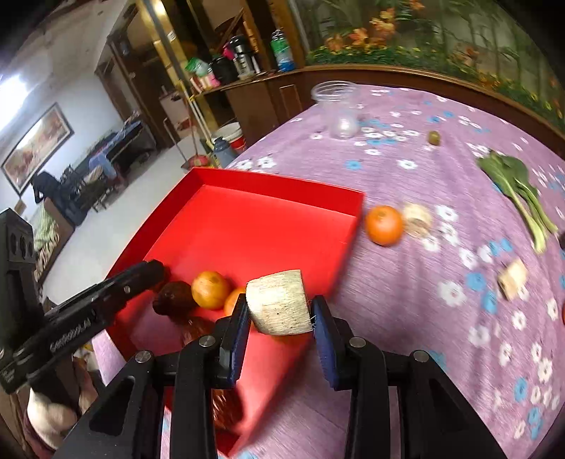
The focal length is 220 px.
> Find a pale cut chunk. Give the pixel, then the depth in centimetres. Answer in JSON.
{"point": [277, 305], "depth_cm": 10.4}
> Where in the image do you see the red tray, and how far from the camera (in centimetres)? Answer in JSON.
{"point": [268, 198], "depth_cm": 24.5}
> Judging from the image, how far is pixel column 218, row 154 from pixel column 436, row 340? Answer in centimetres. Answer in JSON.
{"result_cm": 174.5}
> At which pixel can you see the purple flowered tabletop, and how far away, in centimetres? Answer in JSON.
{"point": [406, 282], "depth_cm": 15.4}
